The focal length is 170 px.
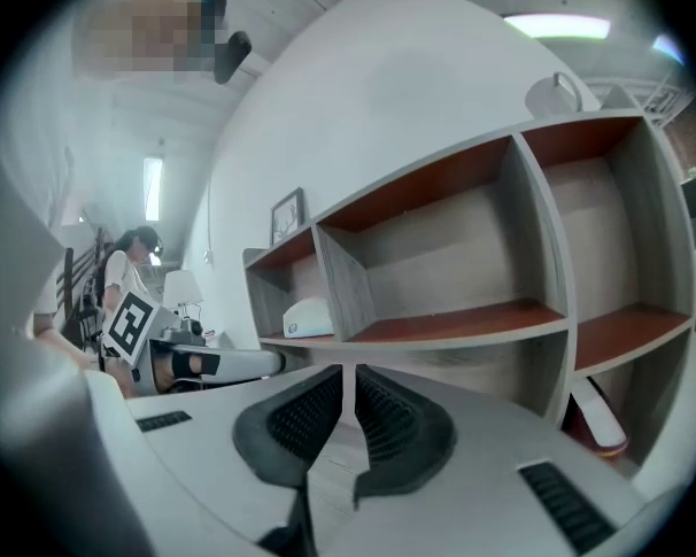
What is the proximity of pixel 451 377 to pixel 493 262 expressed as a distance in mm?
236

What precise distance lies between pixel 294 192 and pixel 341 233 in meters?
0.297

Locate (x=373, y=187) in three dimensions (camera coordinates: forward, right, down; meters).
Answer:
(0.222, 0.035, -0.125)

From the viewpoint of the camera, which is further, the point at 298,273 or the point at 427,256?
the point at 298,273

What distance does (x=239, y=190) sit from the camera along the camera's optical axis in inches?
31.81

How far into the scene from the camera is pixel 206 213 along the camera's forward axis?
1291mm

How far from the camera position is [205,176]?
1.457m

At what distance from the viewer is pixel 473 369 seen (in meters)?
0.263

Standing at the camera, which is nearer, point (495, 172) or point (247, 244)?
point (495, 172)

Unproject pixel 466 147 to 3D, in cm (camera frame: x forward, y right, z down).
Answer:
(14.6, 13.5, -15.1)

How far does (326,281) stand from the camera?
0.286 metres

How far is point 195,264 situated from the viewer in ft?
5.444

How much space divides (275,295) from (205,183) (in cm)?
191.4

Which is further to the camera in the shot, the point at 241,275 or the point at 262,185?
the point at 241,275

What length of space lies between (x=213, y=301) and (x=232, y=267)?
632 mm

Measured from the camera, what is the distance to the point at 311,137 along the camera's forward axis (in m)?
0.471

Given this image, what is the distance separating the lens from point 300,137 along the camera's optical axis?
0.504 m

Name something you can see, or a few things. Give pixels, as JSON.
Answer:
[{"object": "mug", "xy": [577, 94]}]
